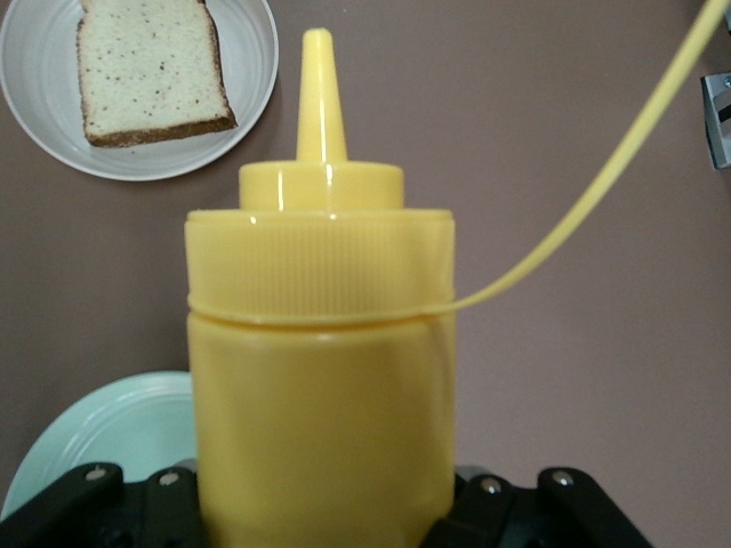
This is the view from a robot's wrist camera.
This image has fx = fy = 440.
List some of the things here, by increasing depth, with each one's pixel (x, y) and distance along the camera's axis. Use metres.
1. mint green plate: [142, 424]; 0.301 m
2. white plate: [38, 56]; 0.324 m
3. bread slice: [150, 71]; 0.328 m

